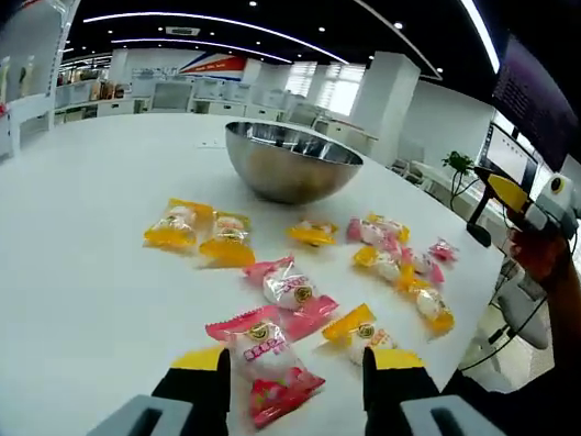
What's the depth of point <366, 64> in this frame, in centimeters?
451.2 cm.

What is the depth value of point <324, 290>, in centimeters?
19.9 cm.

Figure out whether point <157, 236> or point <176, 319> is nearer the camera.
Point <176, 319>.

